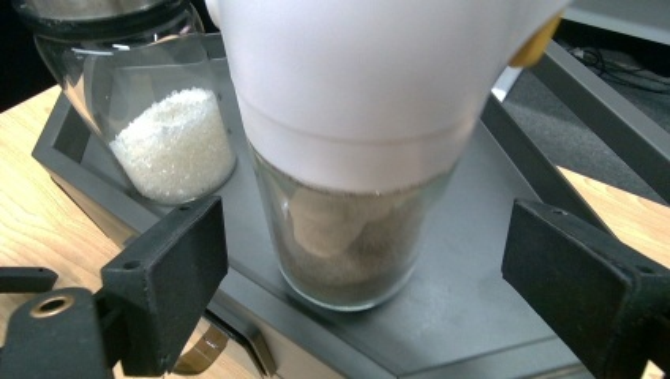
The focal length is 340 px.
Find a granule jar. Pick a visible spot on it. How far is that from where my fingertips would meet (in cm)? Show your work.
Where the fingertips would meet: pixel (361, 209), depth ≈ 11.2 cm
Granule jar: pixel (122, 49), depth ≈ 14.2 cm
Ahead = object depth - fingertip depth = 14.2 - 11.2 = 3.0 cm
Right of the fingertips ≈ -9.7 cm
Down from the fingertips ≈ -6.5 cm
Straight-line distance = sqrt(ahead^2 + right^2 + down^2) = sqrt(3.0^2 + (-9.7)^2 + (-6.5)^2) = 12.1 cm
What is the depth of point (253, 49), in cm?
8.0
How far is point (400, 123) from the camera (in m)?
0.084
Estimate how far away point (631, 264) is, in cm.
6.4
